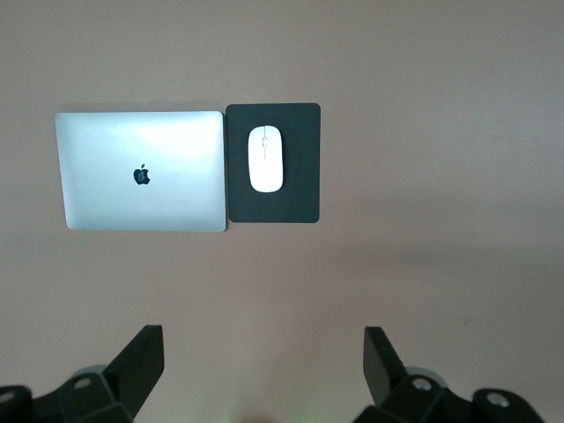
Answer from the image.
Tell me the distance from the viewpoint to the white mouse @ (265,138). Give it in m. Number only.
0.587
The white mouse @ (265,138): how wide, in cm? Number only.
5.8
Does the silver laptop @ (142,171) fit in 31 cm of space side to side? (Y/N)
Y.
